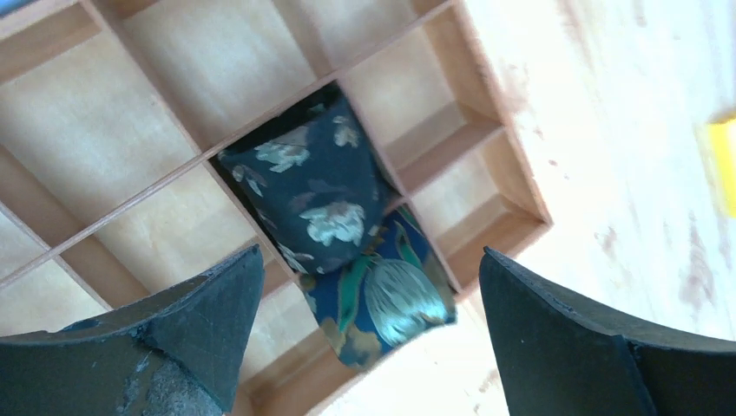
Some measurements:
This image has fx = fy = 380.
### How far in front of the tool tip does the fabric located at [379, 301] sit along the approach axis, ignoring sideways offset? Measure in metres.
Approximately 0.008 m.

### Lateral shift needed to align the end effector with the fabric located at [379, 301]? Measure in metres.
Right by 0.004 m.

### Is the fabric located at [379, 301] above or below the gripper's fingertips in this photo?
Below.

